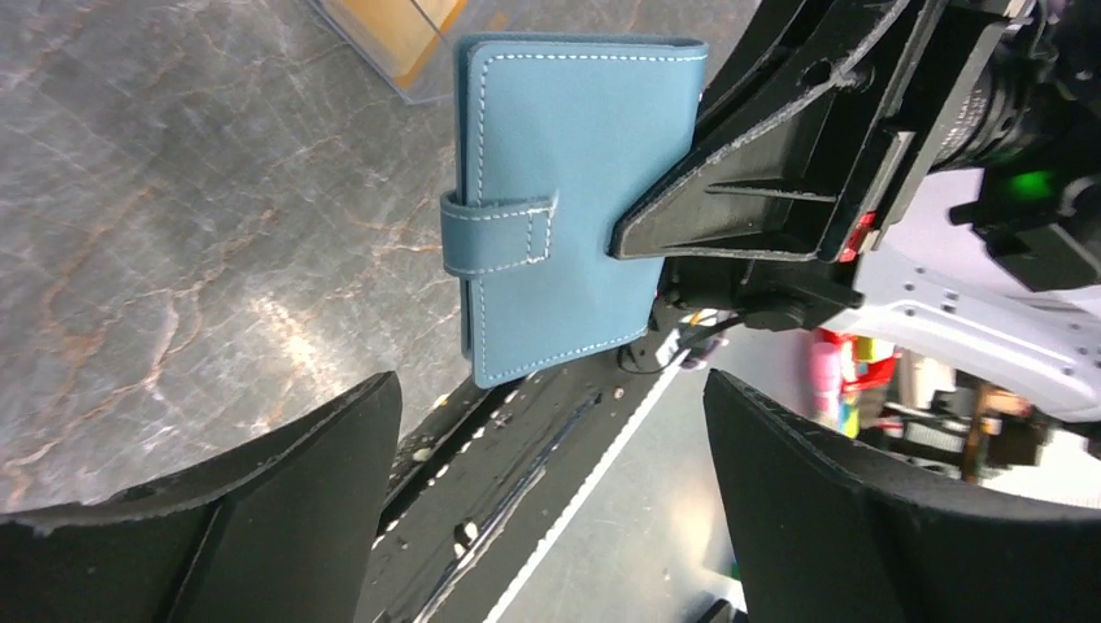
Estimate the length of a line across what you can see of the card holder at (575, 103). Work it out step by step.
Actual span: about 10.5 cm
Edge pixels: (548, 367), (583, 35)
Span in the image = sqrt((583 - 548)^2 + (367 - 35)^2) = 334 px
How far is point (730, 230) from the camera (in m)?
0.20
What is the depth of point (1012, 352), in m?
0.39
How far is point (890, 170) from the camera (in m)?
0.19
